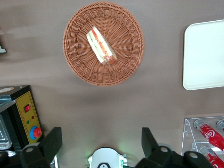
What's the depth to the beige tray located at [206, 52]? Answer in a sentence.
The camera is separated from the beige tray located at [206, 52] by 0.540 metres.
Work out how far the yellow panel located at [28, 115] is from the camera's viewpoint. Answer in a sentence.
The camera depth at the yellow panel located at [28, 115] is 0.569 metres.
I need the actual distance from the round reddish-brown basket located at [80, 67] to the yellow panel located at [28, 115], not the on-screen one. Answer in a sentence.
The distance separating the round reddish-brown basket located at [80, 67] and the yellow panel located at [28, 115] is roughly 0.306 metres.
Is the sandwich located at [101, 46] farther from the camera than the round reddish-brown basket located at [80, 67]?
No
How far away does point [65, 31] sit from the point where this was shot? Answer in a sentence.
From the lens, point [65, 31] is about 0.471 metres away.
